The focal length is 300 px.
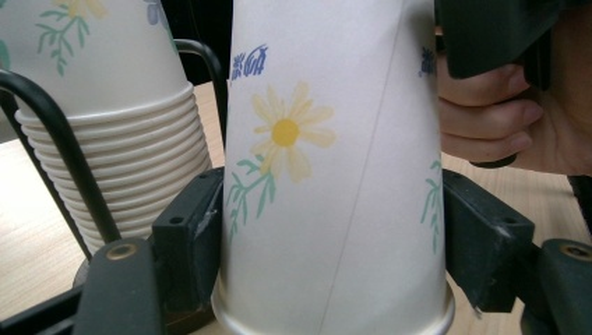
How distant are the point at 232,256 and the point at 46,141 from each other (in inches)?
4.10

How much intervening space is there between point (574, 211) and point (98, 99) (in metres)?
0.319

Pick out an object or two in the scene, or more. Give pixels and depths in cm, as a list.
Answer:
- cup (335,173): 5.6 cm

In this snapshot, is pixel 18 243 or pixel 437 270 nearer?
pixel 437 270

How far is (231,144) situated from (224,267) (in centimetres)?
2.8

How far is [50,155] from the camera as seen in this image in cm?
12.2

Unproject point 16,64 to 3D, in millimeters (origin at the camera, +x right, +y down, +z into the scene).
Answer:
(-99, -36, 106)

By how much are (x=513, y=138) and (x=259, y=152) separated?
0.138 metres

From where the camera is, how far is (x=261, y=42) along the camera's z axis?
6.0cm

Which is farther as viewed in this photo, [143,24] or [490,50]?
[143,24]

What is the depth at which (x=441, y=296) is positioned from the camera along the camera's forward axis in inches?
2.57

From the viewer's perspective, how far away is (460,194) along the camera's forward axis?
70mm

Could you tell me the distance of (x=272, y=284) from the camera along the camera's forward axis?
2.33 inches

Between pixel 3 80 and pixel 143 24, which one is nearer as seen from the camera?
pixel 3 80

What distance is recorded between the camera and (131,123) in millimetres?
119

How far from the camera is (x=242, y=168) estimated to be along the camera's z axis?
0.206 feet

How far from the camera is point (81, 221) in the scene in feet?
0.457

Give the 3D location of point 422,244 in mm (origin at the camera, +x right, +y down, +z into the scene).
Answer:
(25, 15, 61)
